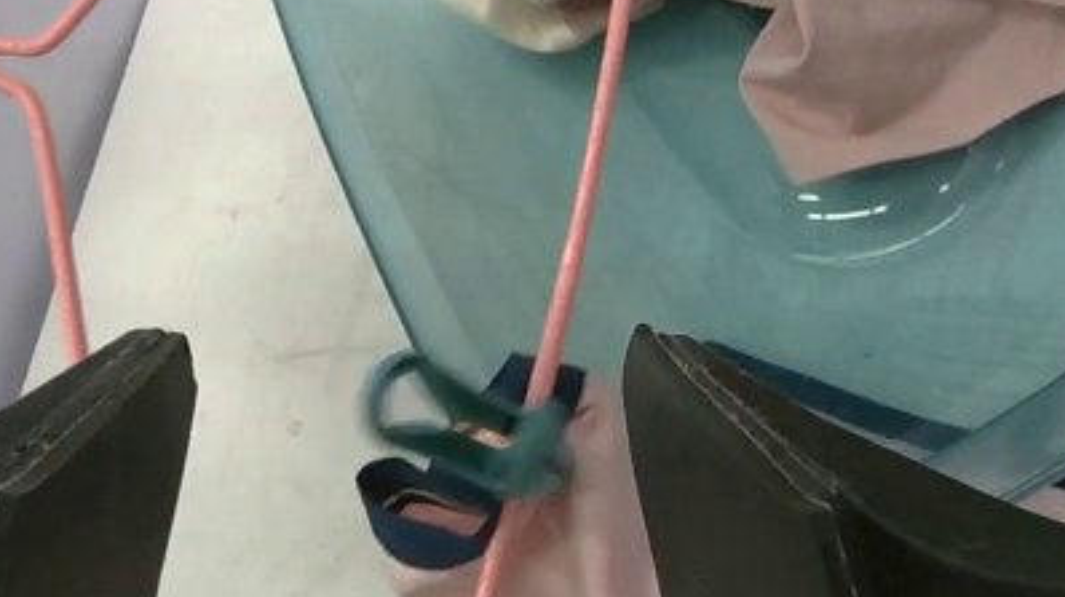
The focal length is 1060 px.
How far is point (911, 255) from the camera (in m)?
0.292
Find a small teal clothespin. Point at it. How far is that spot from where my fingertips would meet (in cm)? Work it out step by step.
Where the fingertips would meet: at (388, 343), depth ≈ 14.9 cm
Small teal clothespin: at (525, 469), depth ≈ 20.2 cm
Ahead = object depth - fingertip depth = 20.2 - 14.9 = 5.3 cm
Right of the fingertips ≈ 2.5 cm
Down from the fingertips ≈ 3.1 cm
Distance = √(ahead² + right² + down²) = √(5.3² + 2.5² + 3.1²) = 6.6 cm
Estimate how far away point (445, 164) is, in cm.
44.7
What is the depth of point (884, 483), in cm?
8.7
